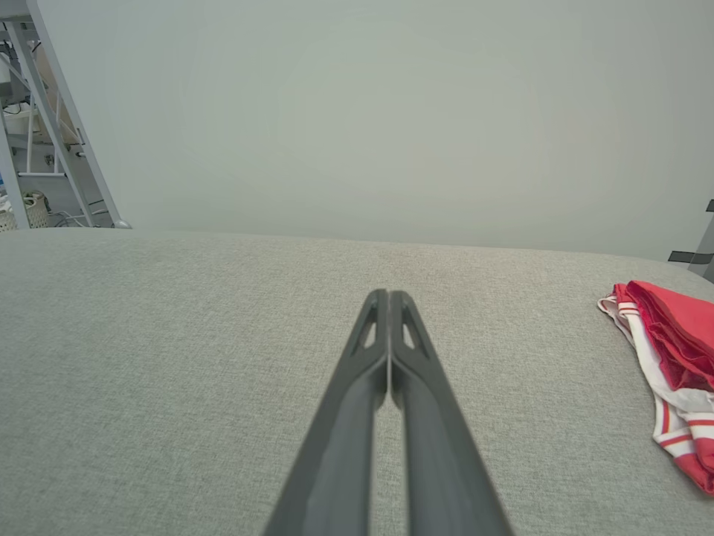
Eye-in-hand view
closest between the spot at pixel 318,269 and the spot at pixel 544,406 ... The spot at pixel 544,406
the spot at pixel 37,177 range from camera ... 224 cm
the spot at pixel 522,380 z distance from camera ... 27 cm
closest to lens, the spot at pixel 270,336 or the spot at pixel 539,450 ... The spot at pixel 539,450
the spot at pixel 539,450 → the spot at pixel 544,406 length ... 4 cm
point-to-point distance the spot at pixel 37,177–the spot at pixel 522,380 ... 293 cm
